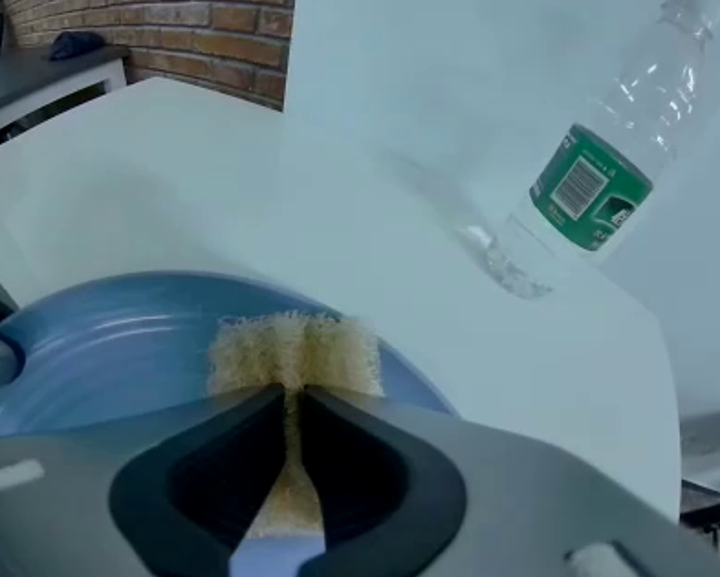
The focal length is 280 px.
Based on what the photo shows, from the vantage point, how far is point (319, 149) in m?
0.26

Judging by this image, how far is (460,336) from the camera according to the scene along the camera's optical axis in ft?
0.59

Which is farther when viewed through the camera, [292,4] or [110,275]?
[292,4]

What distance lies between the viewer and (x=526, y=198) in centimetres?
18.1

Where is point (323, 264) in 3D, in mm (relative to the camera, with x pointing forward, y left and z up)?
(180, 24, 15)

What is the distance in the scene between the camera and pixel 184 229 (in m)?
0.16

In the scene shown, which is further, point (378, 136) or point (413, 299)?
point (378, 136)

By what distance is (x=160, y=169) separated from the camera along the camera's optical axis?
183mm

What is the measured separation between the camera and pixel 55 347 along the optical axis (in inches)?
3.11

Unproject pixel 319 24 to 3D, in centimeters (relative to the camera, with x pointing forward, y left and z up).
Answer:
(20.1, 2.6, 26.0)

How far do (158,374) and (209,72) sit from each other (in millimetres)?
639

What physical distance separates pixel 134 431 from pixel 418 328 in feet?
0.50

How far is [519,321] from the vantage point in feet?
0.66

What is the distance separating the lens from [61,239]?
0.401 feet

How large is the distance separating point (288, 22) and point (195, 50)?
247 millimetres
